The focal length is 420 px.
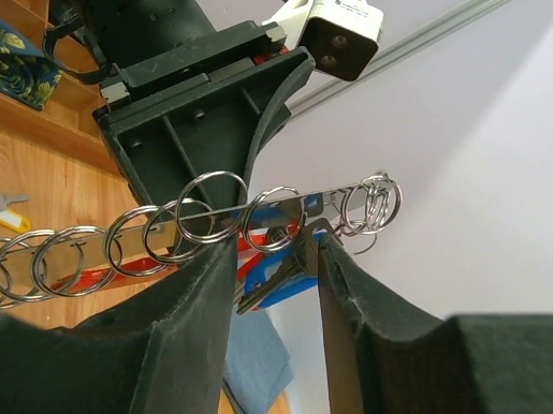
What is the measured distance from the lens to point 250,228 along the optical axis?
0.490ft

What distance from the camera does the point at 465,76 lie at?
32.43 inches

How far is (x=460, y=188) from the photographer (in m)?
0.764

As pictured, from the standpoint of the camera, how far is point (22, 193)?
49.8 cm

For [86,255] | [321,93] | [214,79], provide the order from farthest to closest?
[321,93] > [214,79] > [86,255]

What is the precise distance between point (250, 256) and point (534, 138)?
29.18 inches

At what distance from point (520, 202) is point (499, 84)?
245mm

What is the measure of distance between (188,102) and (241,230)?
2.54 inches

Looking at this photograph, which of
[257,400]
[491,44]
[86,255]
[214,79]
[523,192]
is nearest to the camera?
[86,255]

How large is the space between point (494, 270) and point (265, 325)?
41.9cm

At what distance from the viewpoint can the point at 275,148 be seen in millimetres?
1031

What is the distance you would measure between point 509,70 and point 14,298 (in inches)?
35.11

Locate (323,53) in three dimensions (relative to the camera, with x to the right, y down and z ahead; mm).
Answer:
(27, -87, 232)

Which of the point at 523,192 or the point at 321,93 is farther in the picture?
the point at 321,93

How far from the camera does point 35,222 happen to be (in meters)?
0.499

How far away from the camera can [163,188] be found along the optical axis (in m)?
0.175

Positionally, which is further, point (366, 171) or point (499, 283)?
point (366, 171)

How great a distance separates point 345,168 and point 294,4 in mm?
714

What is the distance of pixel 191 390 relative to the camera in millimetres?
85

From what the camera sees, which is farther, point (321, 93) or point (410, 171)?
point (321, 93)

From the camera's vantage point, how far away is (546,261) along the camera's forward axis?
65.6cm

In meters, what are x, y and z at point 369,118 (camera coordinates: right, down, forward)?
(0.208, -0.197, 0.915)

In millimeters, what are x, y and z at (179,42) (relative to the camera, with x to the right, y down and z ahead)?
(-46, -78, 197)
